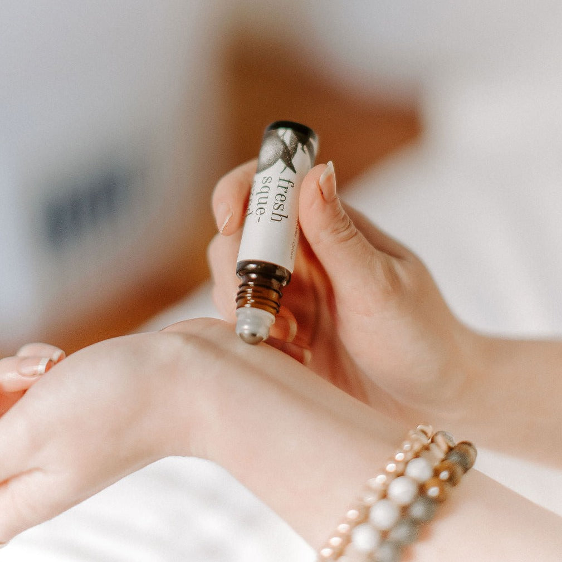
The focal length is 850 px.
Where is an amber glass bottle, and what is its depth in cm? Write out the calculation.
Location: (271, 227)
Edges: (249, 341), (292, 122)
Size in the image = sqrt((292 - 249)^2 + (341 - 122)^2) = 223 px
Physical size: about 7.4 cm
Distance from the camera = focal length * physical size / size in the image = 850 * 7.4 / 223 = 28.2 cm
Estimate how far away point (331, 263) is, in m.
0.303
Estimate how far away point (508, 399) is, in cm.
33.6
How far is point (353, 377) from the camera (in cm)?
35.0
